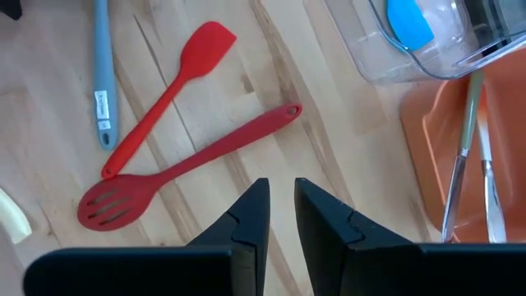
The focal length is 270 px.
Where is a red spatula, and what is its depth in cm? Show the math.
Location: (209, 44)
Endpoints: (104, 179), (223, 26)
Apparent span = √((223 - 104)² + (179 - 26)²) = 194 px
Physical span ≈ 20.8 cm
Distance from the camera = focal length · physical span / apparent span = 270 · 20.8 / 194 = 28.9 cm
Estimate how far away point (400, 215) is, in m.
0.32
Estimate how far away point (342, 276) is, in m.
0.06
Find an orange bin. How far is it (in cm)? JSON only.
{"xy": [433, 105], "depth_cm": 24.1}
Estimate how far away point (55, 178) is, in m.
0.29
